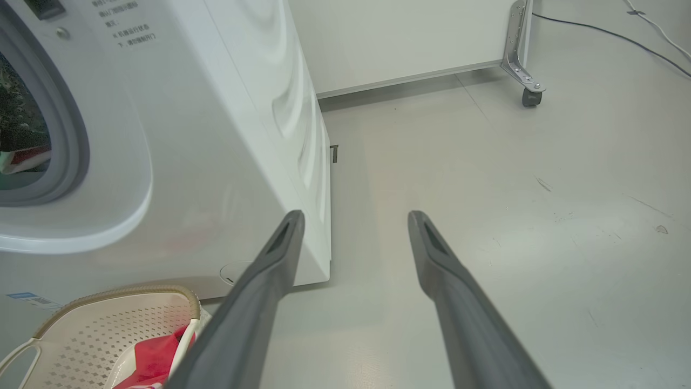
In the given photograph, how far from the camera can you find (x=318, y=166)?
0.56 metres

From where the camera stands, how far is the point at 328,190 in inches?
24.27

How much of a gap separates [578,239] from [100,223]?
2.398 ft

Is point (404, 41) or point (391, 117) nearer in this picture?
point (404, 41)

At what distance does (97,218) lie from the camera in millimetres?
327

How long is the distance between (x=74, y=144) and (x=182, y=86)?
0.478 ft

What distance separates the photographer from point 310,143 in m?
0.52

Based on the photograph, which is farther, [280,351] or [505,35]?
[505,35]

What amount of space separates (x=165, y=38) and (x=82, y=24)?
65 mm

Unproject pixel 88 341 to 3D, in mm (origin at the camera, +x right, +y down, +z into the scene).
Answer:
(-416, 210, 415)

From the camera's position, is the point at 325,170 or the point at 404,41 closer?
the point at 325,170

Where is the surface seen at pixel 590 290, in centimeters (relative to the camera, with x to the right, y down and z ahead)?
(37.8, 11.9, 39.4)

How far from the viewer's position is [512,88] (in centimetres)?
79.7

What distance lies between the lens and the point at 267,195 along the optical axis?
298 millimetres

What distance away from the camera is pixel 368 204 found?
1.985ft

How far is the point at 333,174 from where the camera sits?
0.70 metres

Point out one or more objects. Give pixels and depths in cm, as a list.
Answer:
- caster [532, 97]: 69.4 cm

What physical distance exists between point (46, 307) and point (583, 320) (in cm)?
90.9
